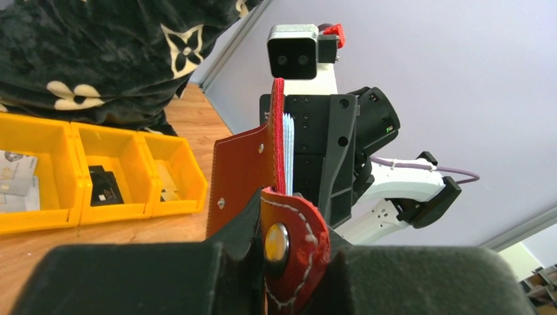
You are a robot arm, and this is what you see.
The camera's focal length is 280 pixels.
larger camera distance the bin located at x=118, y=141 or the holder located at x=240, y=170: The bin.
Euclidean distance the spot at pixel x=515, y=152 to the holder located at x=240, y=170: 0.81m.
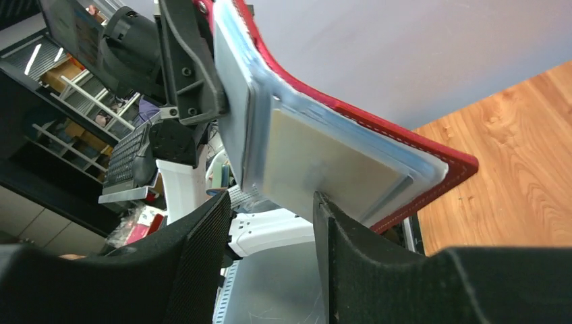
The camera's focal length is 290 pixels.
larger camera distance the spot at pixel x=244, y=240 or the credit cards located at x=331, y=169: The spot at pixel x=244, y=240.
Euclidean distance the credit cards located at x=331, y=169 to the spot at pixel x=45, y=56: 4.86m.
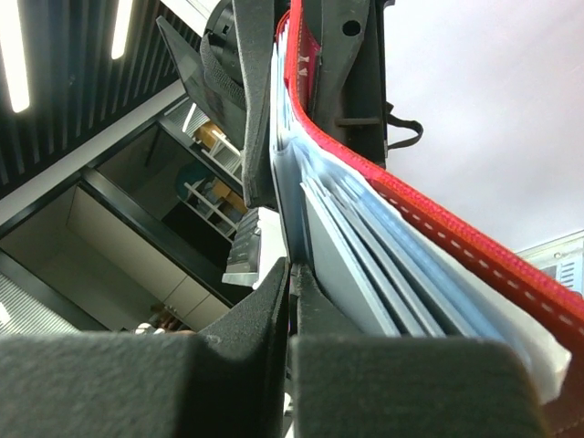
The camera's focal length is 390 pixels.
larger camera distance the spot at pixel x=191, y=120 or the red stitched cover located at x=436, y=228: The spot at pixel x=191, y=120.
Euclidean distance the spot at pixel x=89, y=346 to the red stitched cover located at x=436, y=228: 0.07m.
